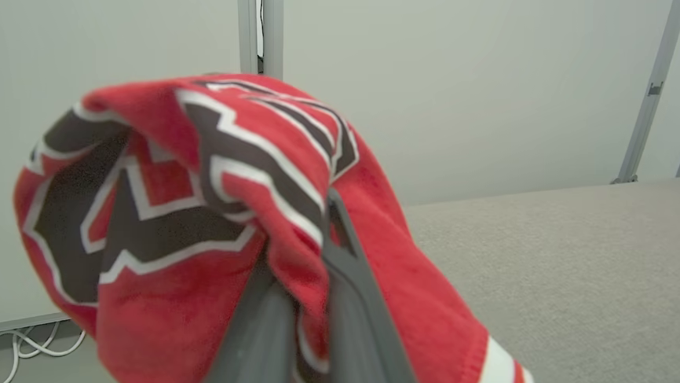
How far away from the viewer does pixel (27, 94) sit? 0.560 m
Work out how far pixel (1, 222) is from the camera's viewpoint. 0.615 m
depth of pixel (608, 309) 0.369 m
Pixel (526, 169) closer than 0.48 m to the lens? no
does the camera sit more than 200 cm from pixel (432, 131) no
